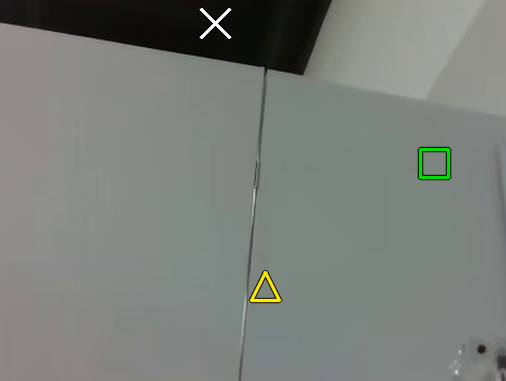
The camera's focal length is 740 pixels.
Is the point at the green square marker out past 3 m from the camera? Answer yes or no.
no
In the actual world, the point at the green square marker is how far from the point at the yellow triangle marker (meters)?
0.327 m
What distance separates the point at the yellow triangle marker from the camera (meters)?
0.900 m
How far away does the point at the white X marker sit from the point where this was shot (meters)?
3.390 m
